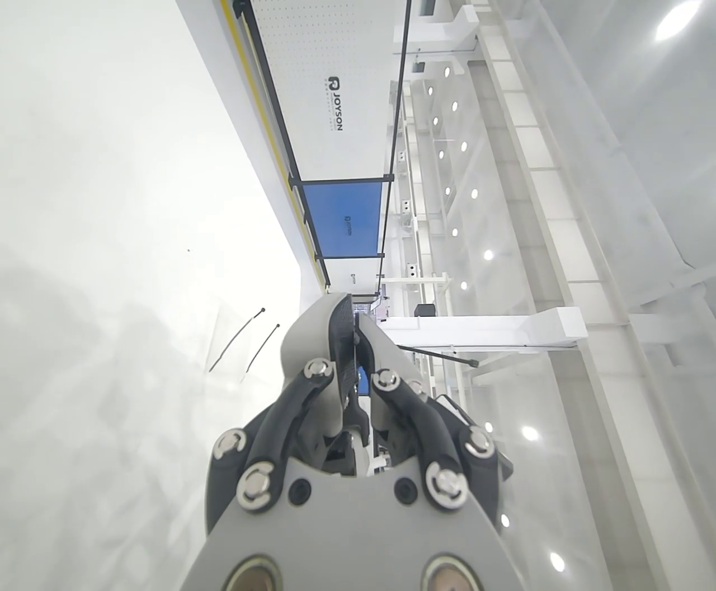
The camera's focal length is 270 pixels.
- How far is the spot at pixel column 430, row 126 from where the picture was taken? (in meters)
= 5.499
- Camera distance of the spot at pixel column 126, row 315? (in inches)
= 7.5
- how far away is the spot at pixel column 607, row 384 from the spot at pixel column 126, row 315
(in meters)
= 2.956
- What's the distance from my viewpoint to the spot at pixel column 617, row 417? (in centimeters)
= 191.6
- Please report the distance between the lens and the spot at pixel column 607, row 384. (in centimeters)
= 201.7
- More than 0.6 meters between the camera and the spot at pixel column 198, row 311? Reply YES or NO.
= NO.
